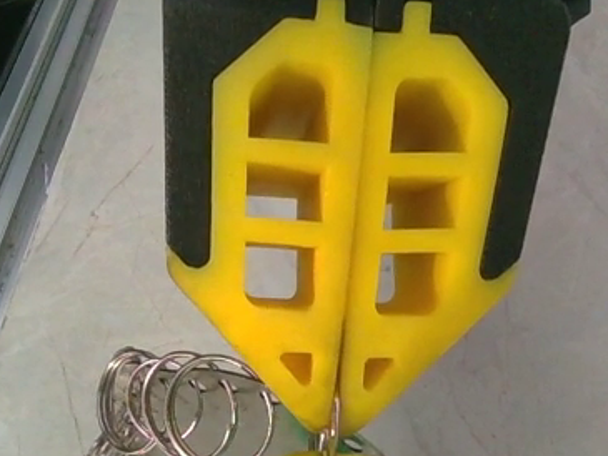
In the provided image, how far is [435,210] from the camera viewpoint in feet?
0.311

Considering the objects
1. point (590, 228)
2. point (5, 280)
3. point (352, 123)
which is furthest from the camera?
point (590, 228)

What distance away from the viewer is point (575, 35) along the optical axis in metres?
0.519

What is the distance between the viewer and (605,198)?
428mm

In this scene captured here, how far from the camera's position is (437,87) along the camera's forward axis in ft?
0.283

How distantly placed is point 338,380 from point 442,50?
49 millimetres

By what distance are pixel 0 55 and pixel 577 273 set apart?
0.340 m

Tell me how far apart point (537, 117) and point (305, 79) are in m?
0.032

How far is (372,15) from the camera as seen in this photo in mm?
83

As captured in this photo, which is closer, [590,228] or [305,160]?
[305,160]

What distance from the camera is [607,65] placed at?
0.510m

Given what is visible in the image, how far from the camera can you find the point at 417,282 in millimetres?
99

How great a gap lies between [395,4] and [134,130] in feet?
0.924

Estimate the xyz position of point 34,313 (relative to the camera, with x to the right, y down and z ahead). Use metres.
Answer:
(-0.115, 0.037, 0.280)

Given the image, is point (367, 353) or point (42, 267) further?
point (42, 267)

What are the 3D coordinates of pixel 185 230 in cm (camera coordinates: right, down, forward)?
(-1.6, 0.0, 8.8)

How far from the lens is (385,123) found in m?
0.086

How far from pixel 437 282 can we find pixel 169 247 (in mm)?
39

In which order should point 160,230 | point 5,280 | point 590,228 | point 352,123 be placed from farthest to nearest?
1. point 590,228
2. point 160,230
3. point 5,280
4. point 352,123

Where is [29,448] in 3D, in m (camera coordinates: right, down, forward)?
(-0.107, 0.086, 0.253)

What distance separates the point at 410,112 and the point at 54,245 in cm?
24.4

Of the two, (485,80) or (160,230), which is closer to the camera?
(485,80)

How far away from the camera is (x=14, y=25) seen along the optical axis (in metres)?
0.343
